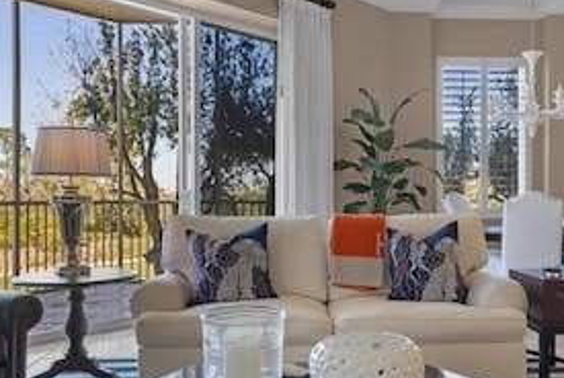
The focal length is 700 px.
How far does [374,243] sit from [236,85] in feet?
8.44

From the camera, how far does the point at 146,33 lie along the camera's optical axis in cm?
628

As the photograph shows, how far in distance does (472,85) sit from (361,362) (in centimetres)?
615

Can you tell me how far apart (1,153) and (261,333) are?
4919 millimetres

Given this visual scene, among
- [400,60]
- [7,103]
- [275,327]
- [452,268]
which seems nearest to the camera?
[275,327]

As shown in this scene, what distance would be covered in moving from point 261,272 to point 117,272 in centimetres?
79

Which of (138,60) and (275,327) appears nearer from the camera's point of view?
(275,327)

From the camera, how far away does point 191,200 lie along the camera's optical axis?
5.50m

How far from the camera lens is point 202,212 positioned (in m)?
5.61

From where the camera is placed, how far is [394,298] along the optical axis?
366 centimetres

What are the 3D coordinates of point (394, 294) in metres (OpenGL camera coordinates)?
(0.60, -0.56, -3.68)

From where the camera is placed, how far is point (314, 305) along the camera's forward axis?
3631 millimetres

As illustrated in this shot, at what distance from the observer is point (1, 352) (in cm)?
285

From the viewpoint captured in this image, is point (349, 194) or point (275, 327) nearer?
point (275, 327)

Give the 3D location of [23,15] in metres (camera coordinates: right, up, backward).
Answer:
(-2.17, 1.46, -6.00)

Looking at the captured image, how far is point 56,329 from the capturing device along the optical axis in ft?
17.0

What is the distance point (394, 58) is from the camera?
7.23 m

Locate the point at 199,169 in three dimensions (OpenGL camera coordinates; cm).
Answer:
(-64, 15, -556)

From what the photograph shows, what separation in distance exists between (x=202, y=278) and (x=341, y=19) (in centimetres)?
378

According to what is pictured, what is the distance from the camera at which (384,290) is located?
3.85 m

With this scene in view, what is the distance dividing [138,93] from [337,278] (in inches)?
125

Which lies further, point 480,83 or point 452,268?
point 480,83

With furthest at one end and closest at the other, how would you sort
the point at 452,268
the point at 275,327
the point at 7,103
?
the point at 7,103 → the point at 452,268 → the point at 275,327
